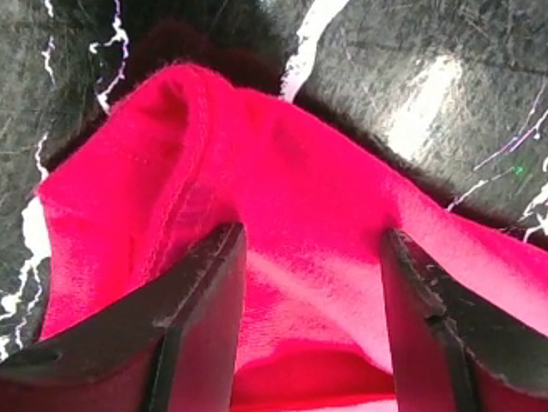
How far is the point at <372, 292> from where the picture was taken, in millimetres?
164 mm.

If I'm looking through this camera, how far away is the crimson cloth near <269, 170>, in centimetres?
14.2 cm.

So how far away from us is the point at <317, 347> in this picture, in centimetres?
17.6 cm.

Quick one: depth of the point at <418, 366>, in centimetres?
9.6 cm.

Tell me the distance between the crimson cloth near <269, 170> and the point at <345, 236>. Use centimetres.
2.6 cm.

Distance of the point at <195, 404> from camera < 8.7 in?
Yes.

